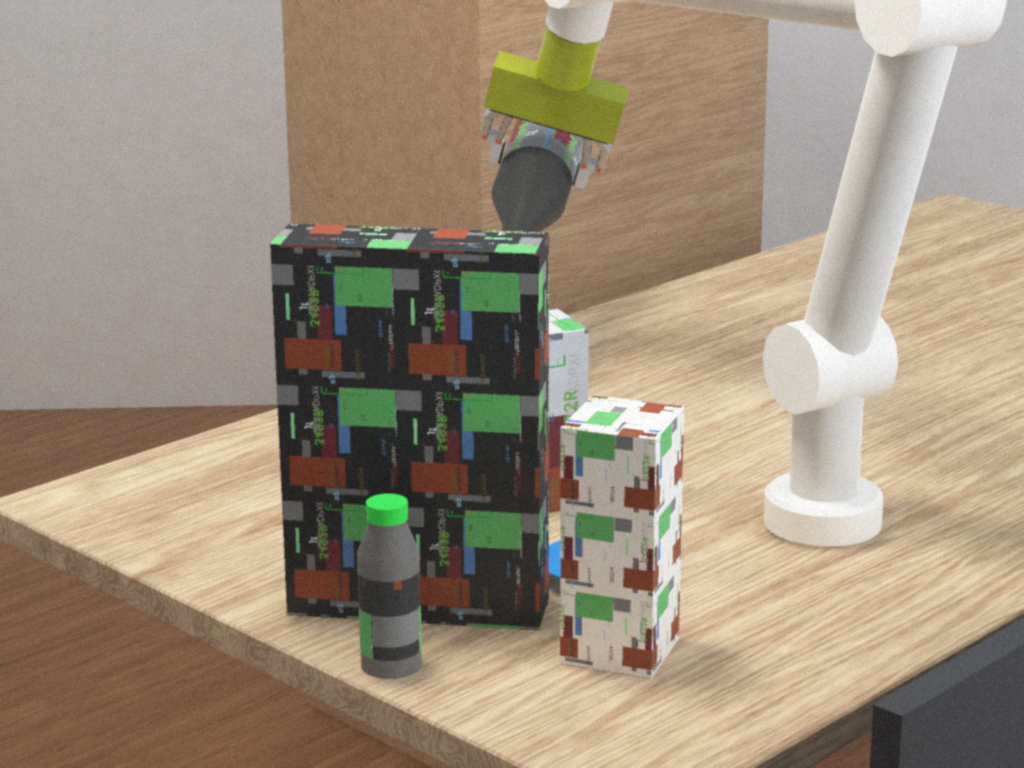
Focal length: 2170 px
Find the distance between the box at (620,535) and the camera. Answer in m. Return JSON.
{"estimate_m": 1.59}

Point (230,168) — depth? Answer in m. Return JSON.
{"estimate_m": 4.51}

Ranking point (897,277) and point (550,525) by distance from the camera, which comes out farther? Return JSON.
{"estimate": "point (897,277)"}

